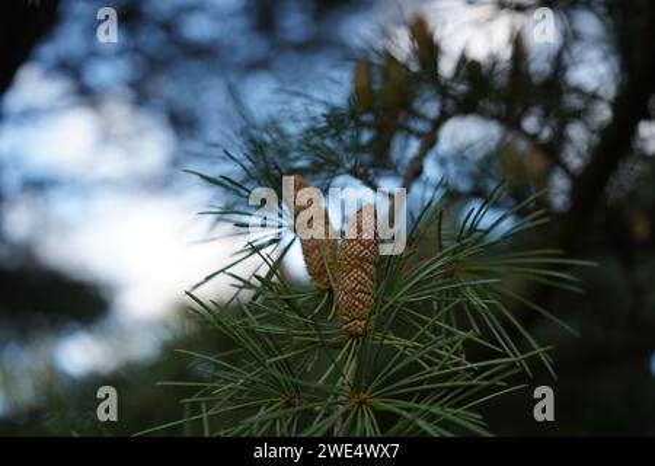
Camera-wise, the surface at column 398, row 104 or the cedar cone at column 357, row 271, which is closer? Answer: The cedar cone at column 357, row 271
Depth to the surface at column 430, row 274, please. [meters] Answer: Around 0.58 meters
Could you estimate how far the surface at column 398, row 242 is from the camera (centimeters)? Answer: Around 61 centimeters
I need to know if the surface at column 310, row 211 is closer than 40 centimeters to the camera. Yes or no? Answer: No
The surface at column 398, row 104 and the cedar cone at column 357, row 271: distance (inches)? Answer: Around 9 inches
